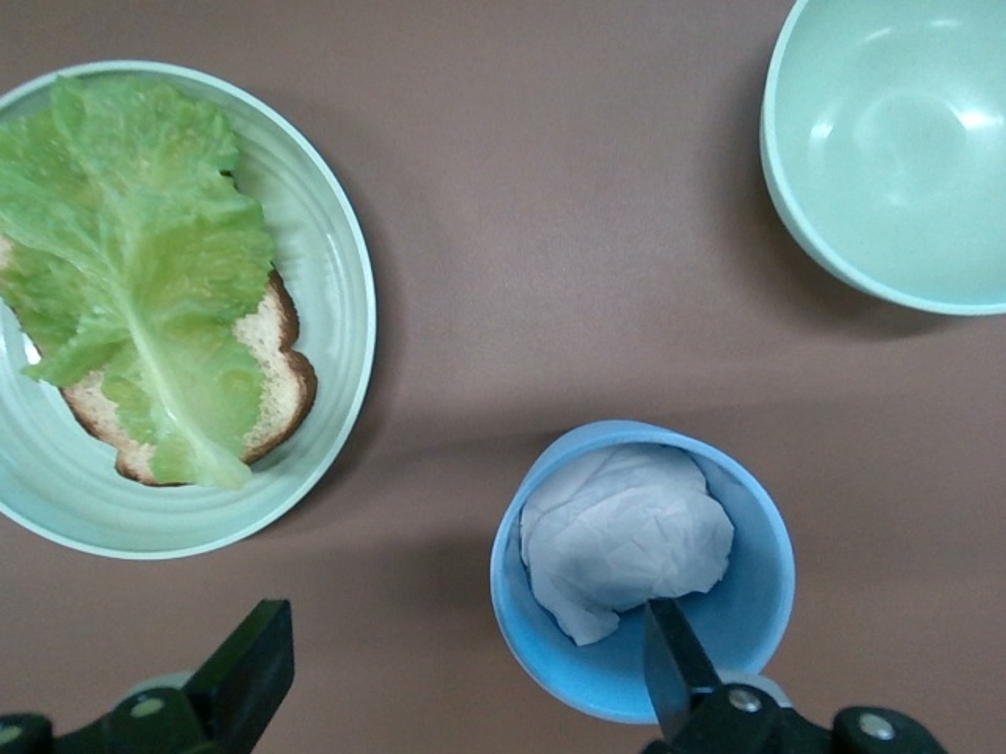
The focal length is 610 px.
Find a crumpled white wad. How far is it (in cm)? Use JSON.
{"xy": [626, 536], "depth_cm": 20.5}
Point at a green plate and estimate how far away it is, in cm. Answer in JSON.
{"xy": [340, 267], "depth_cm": 25.4}
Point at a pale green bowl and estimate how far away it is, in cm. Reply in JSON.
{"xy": [898, 157], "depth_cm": 23.6}
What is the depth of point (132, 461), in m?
0.254
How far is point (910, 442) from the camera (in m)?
0.253
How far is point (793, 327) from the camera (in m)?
0.254
